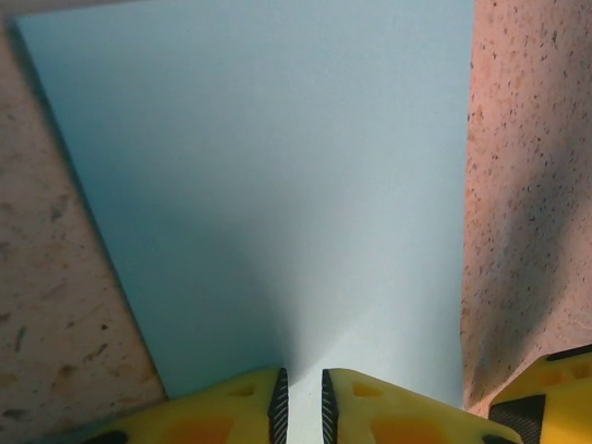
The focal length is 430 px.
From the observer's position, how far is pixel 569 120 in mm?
174

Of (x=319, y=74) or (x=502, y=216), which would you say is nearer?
(x=319, y=74)

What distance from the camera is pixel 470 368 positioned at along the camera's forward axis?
16.8 centimetres

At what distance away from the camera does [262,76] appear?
0.072 m

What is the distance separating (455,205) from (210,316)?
0.084 metres

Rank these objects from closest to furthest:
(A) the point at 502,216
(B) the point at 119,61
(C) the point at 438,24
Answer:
(B) the point at 119,61 → (C) the point at 438,24 → (A) the point at 502,216

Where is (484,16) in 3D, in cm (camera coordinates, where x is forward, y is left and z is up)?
(11.3, -5.0, 5.5)

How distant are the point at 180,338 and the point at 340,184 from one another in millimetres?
45

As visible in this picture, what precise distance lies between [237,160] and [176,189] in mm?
12

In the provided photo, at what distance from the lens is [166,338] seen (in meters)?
0.072

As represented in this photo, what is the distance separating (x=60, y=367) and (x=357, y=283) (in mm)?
65

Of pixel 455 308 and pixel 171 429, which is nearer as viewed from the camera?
pixel 171 429

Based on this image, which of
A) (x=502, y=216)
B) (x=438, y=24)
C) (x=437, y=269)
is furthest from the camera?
(x=502, y=216)

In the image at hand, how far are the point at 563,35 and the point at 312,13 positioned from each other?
0.395ft

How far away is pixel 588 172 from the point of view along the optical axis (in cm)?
20.9

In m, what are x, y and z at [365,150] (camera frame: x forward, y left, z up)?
(0.094, -0.015, 0.016)

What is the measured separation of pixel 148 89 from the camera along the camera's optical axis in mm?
61

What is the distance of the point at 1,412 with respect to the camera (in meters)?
0.057

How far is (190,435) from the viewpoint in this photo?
6.9 centimetres

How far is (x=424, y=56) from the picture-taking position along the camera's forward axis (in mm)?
100

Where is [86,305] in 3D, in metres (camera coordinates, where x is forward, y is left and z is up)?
(0.062, 0.031, -0.012)

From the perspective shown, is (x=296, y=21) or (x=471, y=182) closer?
(x=296, y=21)

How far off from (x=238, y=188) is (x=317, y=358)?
4.9 cm
